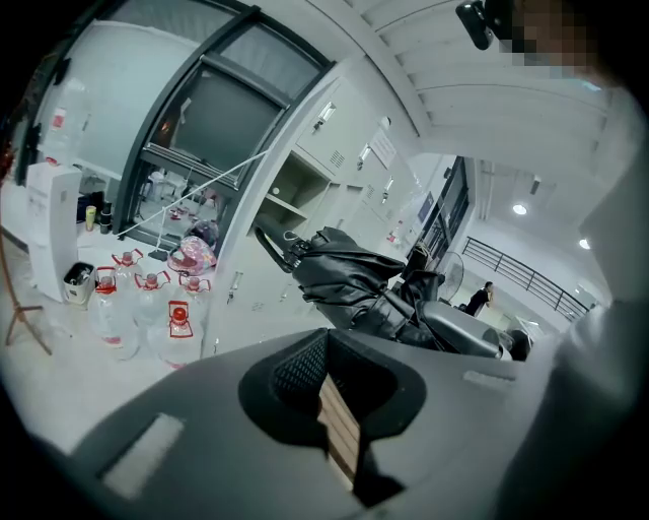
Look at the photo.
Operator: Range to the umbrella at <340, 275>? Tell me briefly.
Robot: 13.6 cm, roughly.
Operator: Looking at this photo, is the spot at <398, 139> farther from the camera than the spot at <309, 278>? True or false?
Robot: true
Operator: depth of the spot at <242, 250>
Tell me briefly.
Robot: The camera is 63.3 cm from the spot at <242, 250>.
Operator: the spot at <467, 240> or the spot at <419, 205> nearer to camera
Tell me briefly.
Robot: Should be the spot at <419, 205>.
